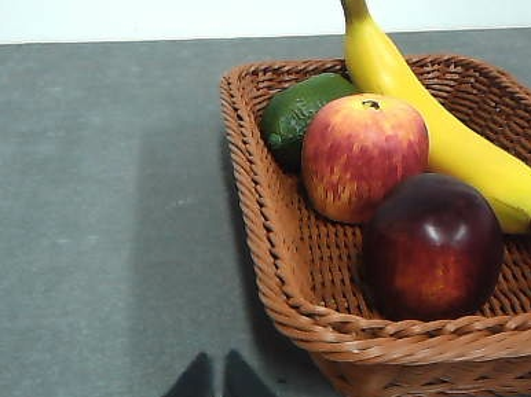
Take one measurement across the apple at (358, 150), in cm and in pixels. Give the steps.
Actual span ≈ 7.4 cm
Edge pixels: (307, 196), (410, 105)
Span in pixels = √((410 - 307)² + (196 - 105)²) = 137 px
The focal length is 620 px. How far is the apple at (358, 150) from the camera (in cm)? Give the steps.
Depth = focal length × actual span / span in pixels = 620 × 7.4 / 137 = 33.5 cm
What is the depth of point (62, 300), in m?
0.321
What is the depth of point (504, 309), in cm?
30.1
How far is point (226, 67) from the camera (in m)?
0.625
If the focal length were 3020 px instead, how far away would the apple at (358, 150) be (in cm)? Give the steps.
Depth = focal length × actual span / span in pixels = 3020 × 7.4 / 137 = 163.1 cm
